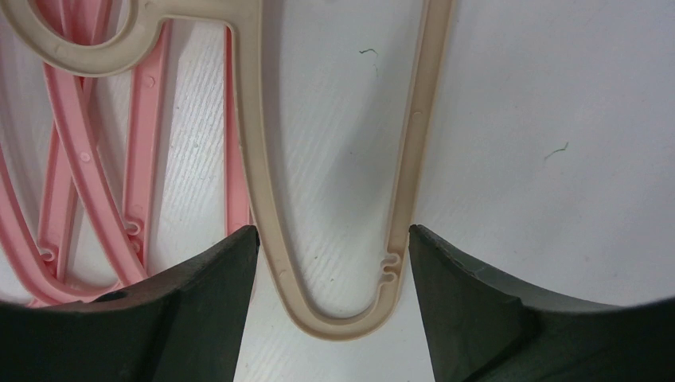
[INFO] the beige hook at (106, 59) approach depth from the jaw tips: 90 mm
[INFO] the beige hook at (106, 59) side relative to gripper (left/right): left
